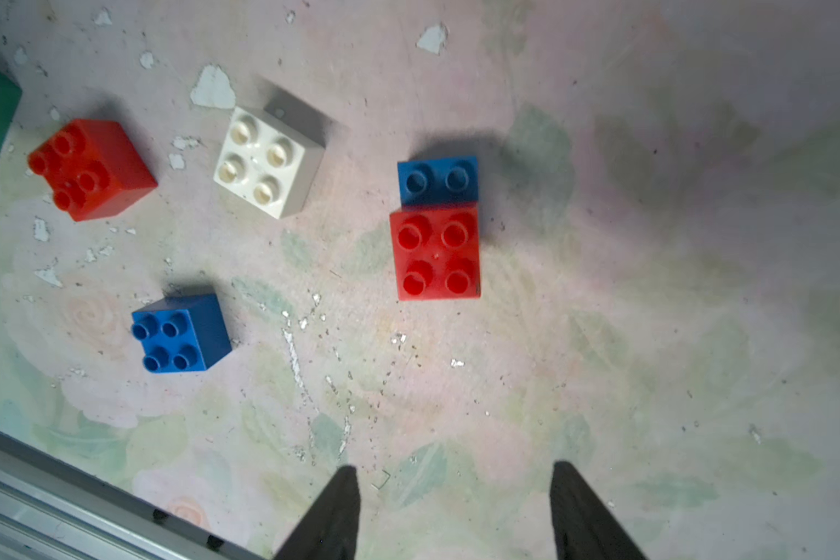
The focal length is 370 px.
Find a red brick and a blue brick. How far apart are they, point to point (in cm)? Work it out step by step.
Red brick: at (437, 252), depth ≈ 13.6 cm
Blue brick: at (437, 181), depth ≈ 14.8 cm
Offset across the image ≈ 2.7 cm
Depth offset = 14.8 - 13.6 = 1.2 cm
Total distance = √(offset across the image² + depth offset²) = √(2.7² + 1.2²) = 3.0 cm
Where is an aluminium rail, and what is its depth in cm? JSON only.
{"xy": [57, 491], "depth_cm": 25.3}
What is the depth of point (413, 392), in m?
0.198
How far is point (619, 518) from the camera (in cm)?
20.5
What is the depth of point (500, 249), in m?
0.173
